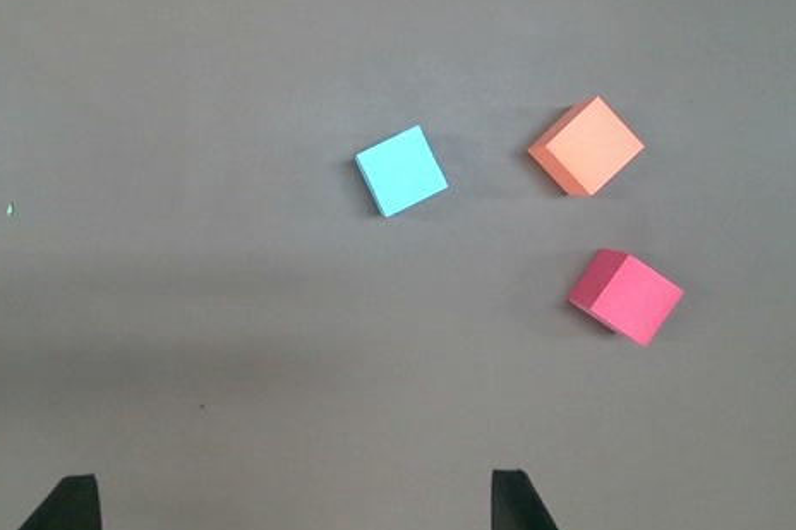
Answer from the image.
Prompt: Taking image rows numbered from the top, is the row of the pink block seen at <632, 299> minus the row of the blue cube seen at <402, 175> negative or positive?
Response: positive

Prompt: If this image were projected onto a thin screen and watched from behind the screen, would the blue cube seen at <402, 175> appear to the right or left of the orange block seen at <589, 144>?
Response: right

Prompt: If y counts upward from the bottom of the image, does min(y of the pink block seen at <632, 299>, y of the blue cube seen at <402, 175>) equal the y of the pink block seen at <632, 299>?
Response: yes

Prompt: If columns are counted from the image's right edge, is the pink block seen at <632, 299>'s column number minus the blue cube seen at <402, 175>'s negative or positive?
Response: negative

